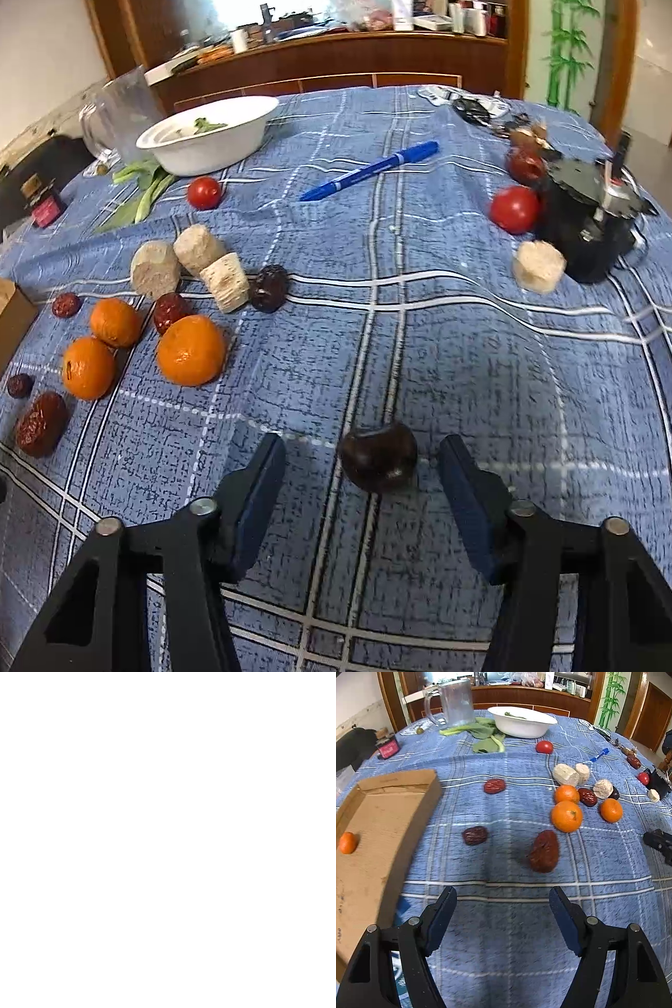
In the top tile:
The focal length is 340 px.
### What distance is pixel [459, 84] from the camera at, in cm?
59.0 centimetres

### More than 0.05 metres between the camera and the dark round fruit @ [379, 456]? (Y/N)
Y

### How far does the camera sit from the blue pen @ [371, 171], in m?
0.244 metres

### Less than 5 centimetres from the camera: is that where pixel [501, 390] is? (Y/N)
N

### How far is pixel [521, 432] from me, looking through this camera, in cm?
11.0 centimetres

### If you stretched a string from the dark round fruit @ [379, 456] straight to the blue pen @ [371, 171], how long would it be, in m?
0.218 metres

